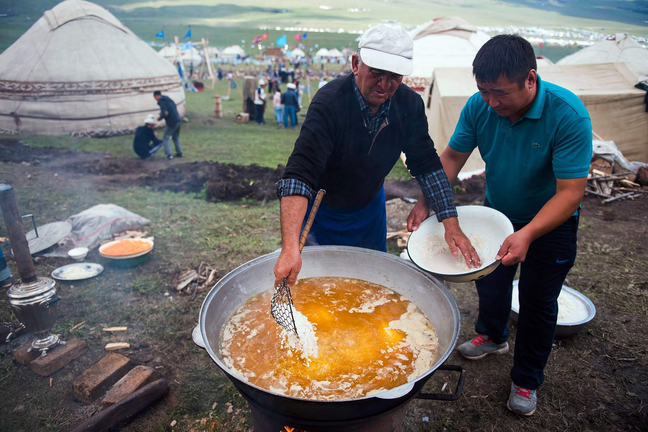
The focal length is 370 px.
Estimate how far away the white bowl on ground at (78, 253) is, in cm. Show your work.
Edges: (67, 253), (87, 253)
Real size ≈ 23.9 cm
Size in pixels = 87 − 67 = 20 px
Distance = focal length × real size / size in pixels = 370 × 23.9 / 20 = 442.1 cm
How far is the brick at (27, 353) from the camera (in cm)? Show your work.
Edges: (12, 354), (40, 353)
Real size ≈ 21.7 cm
Size in pixels = √((40 − 12)² + (354 − 353)²) = 28 px
Distance = focal length × real size / size in pixels = 370 × 21.7 / 28 = 286.8 cm
